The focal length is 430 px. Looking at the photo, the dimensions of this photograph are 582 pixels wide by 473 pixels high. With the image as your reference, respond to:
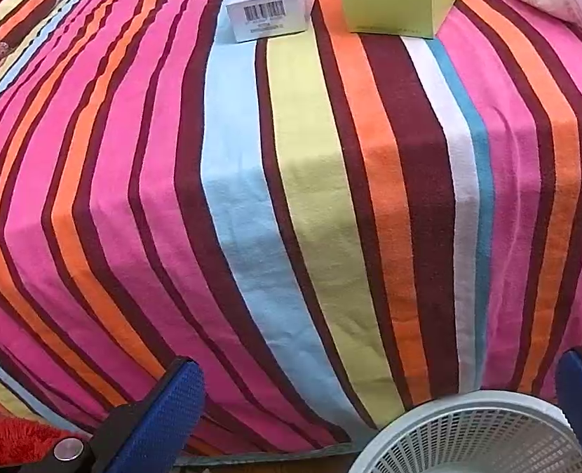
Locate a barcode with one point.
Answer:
[265,12]

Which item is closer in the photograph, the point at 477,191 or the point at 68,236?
the point at 477,191

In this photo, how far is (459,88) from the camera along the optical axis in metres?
0.197

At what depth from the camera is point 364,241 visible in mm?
209

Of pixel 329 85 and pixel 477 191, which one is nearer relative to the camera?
pixel 477 191

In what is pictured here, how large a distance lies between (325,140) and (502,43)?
0.123m

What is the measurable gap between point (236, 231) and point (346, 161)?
62 millimetres

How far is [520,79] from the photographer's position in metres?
0.193

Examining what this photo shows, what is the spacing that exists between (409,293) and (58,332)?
22.6cm

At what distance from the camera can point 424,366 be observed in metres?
0.279

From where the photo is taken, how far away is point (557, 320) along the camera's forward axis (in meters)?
0.254

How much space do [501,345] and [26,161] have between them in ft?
1.144

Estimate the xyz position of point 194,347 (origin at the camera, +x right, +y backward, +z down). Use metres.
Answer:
(-0.062, -0.258, 0.068)

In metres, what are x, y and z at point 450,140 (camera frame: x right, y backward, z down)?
(0.072, -0.185, -0.045)

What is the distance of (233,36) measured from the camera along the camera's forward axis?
0.877 feet

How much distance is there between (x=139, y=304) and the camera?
0.770 ft

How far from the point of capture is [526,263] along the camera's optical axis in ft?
0.724

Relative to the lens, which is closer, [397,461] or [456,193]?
[456,193]
